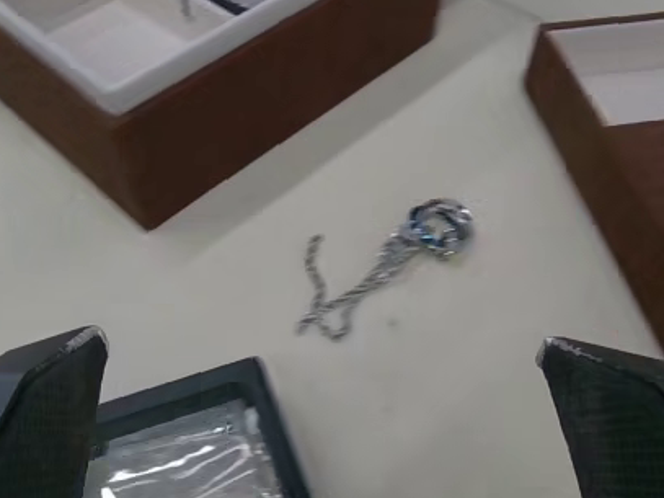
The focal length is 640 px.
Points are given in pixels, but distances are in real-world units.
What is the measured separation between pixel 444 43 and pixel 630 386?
25.7 centimetres

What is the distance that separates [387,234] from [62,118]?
126mm

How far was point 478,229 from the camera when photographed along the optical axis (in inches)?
9.29

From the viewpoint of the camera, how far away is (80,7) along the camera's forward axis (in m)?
0.315

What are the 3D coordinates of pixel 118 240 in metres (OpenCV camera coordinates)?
(-0.079, -0.003, 0.231)

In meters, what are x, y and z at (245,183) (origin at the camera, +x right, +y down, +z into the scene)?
(-0.034, -0.025, 0.250)

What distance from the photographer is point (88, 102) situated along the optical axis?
8.04 inches

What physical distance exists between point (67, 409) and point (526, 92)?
0.821 ft

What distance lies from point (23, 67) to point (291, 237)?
0.386 feet

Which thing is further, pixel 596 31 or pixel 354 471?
pixel 596 31

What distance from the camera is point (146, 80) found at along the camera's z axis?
20.3 centimetres

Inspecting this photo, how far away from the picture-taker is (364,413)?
0.616 ft

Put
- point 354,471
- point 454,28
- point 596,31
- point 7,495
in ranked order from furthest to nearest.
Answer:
point 454,28, point 596,31, point 354,471, point 7,495

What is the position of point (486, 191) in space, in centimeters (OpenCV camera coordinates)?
(5.8, -2.1, 24.9)

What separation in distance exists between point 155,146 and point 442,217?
103mm

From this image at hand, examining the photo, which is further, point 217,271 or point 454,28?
point 454,28

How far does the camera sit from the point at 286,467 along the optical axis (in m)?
0.163

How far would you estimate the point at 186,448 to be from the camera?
175mm

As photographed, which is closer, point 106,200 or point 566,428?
point 566,428

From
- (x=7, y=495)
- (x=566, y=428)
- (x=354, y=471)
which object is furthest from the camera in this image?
(x=354, y=471)

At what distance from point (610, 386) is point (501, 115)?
0.689 feet

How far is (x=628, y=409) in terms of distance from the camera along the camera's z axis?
80 millimetres

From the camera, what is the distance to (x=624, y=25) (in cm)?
26.8
